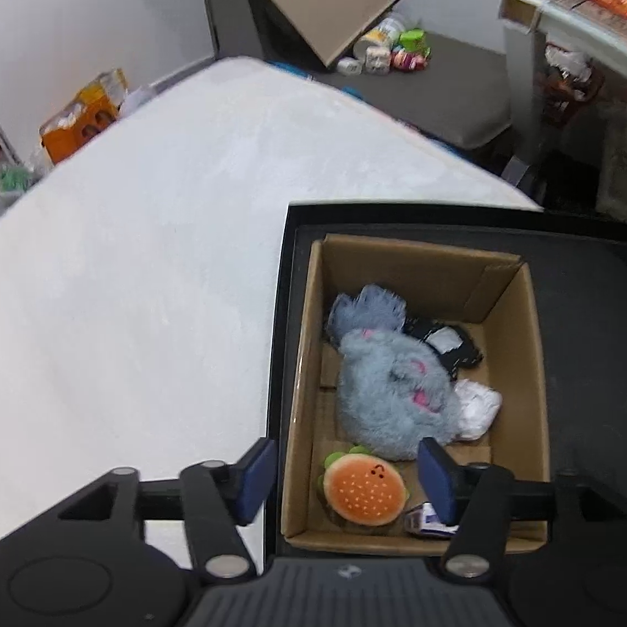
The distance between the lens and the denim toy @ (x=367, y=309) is 31.1 centimetres.
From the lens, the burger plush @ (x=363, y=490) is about 26.1 centimetres away.
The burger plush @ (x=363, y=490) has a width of 6.1 centimetres.
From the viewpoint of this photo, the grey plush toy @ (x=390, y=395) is 26.1 centimetres away.
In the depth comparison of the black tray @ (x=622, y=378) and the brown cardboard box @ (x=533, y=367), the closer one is the brown cardboard box.
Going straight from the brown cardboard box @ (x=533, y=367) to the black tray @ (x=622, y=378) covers 17.8 centimetres.
